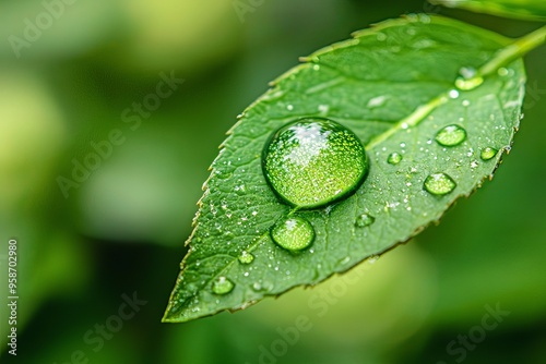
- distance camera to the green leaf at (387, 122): 7 cm
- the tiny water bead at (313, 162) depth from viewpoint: 7 cm
